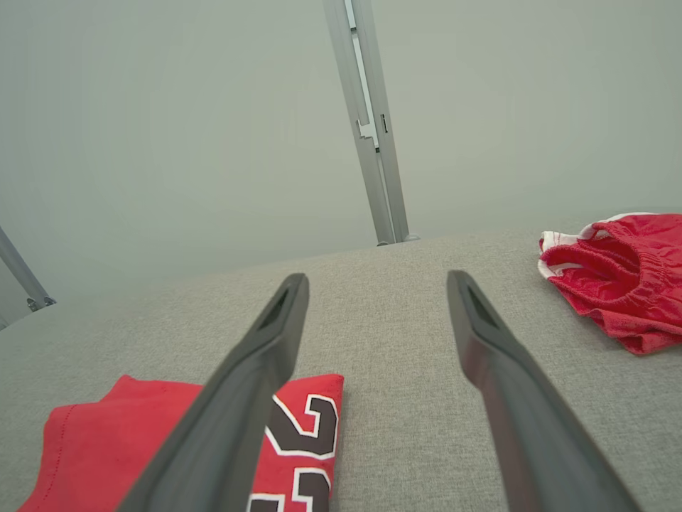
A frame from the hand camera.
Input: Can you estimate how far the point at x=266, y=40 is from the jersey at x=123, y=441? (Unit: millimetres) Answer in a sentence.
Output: The vector from the jersey at x=123, y=441 to the point at x=266, y=40 has a length of 656 mm.
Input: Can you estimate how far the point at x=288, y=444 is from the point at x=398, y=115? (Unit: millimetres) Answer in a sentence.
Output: The vector from the point at x=398, y=115 to the point at x=288, y=444 has a length of 622 mm.
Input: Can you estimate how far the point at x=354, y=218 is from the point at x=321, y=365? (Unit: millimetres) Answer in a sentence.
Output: The vector from the point at x=321, y=365 to the point at x=354, y=218 has a length of 521 mm.
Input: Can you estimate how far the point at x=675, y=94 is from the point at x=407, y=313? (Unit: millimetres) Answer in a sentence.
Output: The vector from the point at x=407, y=313 to the point at x=675, y=94 has a length of 683 mm.
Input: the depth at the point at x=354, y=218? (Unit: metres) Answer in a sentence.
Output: The camera sees the point at x=354, y=218 at a depth of 0.781 m.
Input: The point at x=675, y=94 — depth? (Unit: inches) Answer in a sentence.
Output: From where the picture was taken, the point at x=675, y=94 is about 22.3 in away.
